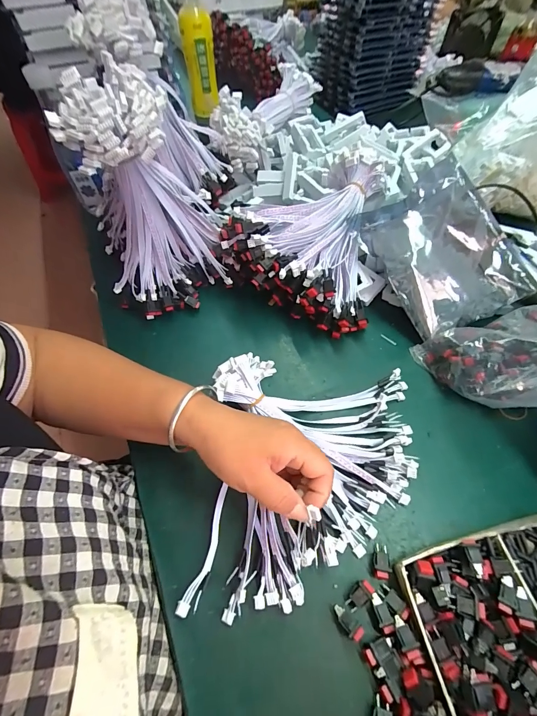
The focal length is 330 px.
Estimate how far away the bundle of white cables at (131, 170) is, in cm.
38.4
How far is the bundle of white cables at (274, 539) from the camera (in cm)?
30.8
